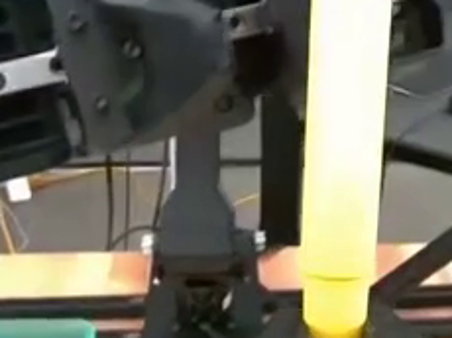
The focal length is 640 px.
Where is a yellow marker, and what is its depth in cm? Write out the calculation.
Location: (331, 270)
Opposite edges: (304, 219), (377, 223)
Apparent size = √((377 - 304)² + (223 - 219)²) = 73 px
Physical size ≈ 1.1 cm
Depth = focal length × physical size / apparent size = 640 × 1.1 / 73 = 9.6 cm
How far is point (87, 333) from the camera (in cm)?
62.3
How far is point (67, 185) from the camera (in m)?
2.418
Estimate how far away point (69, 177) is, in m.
2.479
